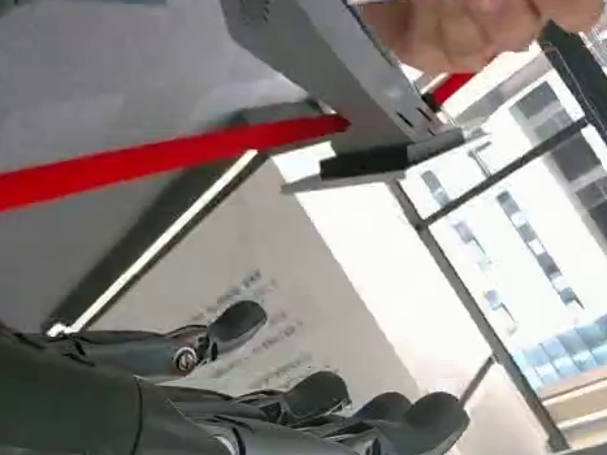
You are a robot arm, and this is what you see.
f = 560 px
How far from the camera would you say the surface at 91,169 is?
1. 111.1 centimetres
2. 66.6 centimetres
2
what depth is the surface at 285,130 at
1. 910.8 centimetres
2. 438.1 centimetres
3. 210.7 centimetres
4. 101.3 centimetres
4
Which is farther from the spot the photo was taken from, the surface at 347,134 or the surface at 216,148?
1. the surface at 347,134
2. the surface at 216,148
1
